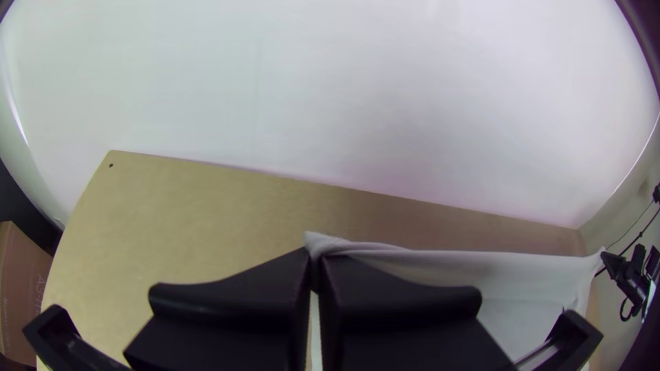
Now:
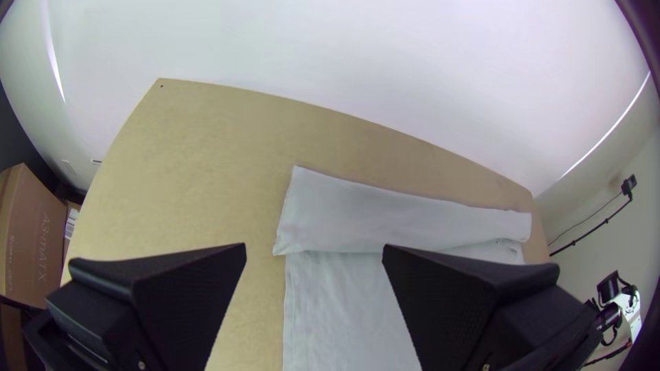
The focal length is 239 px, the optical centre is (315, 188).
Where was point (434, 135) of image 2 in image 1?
[505, 201]
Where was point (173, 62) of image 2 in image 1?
[120, 128]
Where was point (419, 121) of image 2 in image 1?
[492, 189]
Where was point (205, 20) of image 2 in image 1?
[144, 56]
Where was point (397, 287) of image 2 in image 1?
on the gripper
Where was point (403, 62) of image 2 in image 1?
[488, 107]
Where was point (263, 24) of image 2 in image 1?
[240, 49]
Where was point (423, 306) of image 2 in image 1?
on the gripper
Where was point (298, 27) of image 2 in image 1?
[308, 48]
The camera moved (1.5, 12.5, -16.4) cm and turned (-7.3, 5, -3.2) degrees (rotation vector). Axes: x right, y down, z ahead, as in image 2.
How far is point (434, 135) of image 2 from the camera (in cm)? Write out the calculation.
In image 1: (505, 201)
Lens distortion: too large to triangulate
Estimated depth ≈ 50.3 cm
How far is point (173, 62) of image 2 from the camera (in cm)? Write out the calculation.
In image 1: (120, 128)
Lens distortion: too large to triangulate
Estimated depth ≈ 34.3 cm
